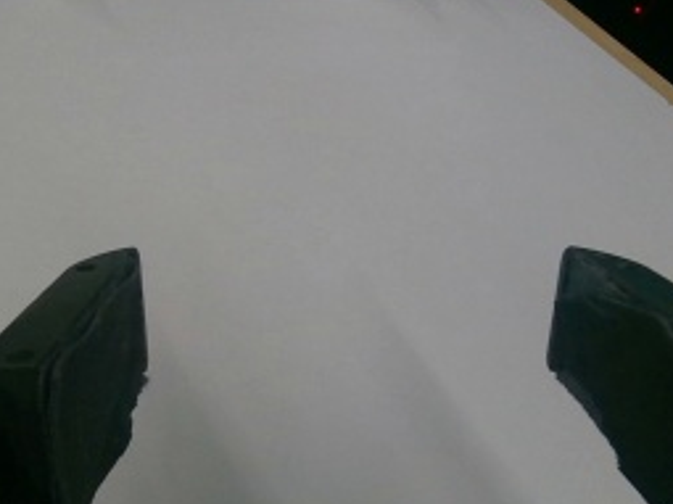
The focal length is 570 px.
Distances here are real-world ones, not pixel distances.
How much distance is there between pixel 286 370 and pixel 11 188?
0.322 feet

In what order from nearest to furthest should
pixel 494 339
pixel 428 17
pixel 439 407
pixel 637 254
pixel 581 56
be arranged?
1. pixel 439 407
2. pixel 494 339
3. pixel 637 254
4. pixel 428 17
5. pixel 581 56

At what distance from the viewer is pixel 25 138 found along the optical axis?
178 millimetres

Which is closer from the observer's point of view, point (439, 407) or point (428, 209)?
point (439, 407)

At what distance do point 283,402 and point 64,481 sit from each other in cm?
9.2

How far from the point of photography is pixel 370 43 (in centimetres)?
29.9

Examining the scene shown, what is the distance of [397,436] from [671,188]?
0.777 feet

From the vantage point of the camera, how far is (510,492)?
16.2 centimetres

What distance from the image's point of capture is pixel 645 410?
7.9 cm

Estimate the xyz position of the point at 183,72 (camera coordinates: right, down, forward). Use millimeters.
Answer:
(-62, -73, 228)

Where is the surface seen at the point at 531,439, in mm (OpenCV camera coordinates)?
(58, 56, 176)

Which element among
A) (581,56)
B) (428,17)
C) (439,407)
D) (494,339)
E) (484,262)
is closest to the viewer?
(439,407)

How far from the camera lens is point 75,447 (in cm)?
6.7

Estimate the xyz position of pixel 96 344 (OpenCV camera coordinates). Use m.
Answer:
(-0.031, 0.012, 0.073)

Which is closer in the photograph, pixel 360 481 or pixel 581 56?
pixel 360 481

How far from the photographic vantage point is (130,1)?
0.809 ft

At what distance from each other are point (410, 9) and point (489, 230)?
0.176 metres

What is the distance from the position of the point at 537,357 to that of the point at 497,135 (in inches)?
4.96

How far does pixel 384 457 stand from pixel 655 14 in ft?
6.250

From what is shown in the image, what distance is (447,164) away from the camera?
252 millimetres

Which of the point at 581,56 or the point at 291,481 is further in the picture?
the point at 581,56

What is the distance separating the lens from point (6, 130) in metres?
0.177

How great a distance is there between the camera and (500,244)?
0.231 m
